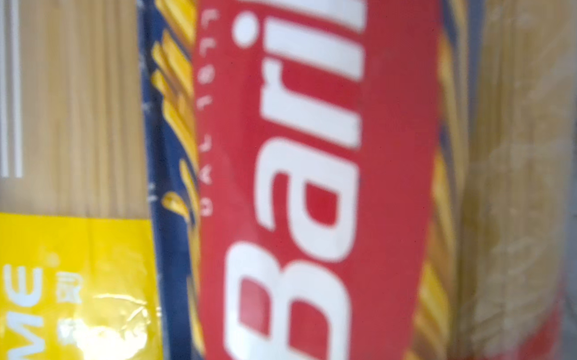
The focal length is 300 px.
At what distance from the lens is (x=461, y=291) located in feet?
0.286

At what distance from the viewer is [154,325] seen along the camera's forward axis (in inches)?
3.30

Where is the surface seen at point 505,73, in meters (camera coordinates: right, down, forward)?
(0.060, -0.027, 0.088)

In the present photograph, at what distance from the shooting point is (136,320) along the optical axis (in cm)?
8.4

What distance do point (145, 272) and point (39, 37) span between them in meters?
0.072

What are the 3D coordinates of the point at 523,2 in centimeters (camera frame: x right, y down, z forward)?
(6.4, -4.5, 8.8)

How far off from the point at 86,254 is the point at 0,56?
6.2 centimetres

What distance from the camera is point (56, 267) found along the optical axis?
0.280 feet

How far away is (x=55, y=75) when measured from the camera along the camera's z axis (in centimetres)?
8.9

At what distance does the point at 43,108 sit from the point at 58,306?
5.6 cm

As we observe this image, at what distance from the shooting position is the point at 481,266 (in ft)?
0.286

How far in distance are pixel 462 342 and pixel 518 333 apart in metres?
0.016

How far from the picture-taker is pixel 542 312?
87 mm

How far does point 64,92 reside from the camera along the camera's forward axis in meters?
0.089

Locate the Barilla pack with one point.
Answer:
(321, 224)
